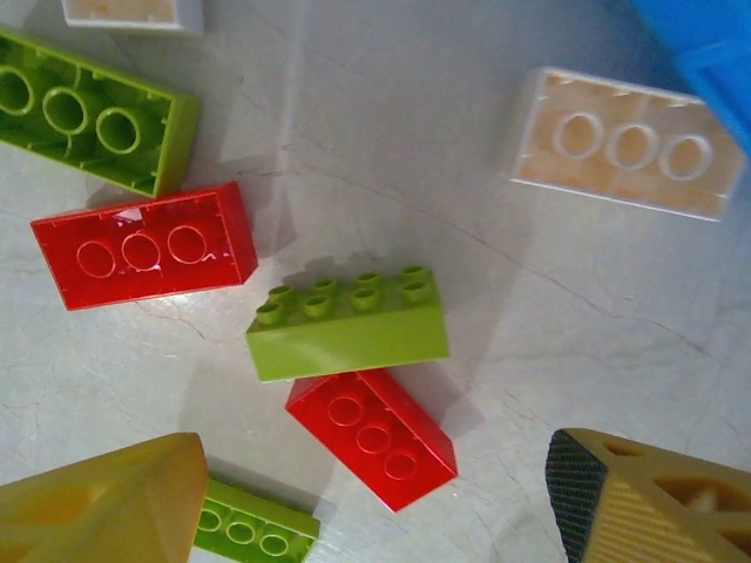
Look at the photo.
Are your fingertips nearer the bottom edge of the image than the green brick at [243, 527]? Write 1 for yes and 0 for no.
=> 0.
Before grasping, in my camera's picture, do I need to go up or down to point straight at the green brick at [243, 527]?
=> Down.
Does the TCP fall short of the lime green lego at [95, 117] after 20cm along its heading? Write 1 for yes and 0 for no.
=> 0
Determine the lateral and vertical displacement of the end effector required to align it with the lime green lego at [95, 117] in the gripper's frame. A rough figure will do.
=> 9cm left and 6cm up.
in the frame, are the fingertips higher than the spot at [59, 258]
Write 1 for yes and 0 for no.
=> 0.
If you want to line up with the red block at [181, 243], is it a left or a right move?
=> Left.
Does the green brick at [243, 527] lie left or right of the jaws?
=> Left.
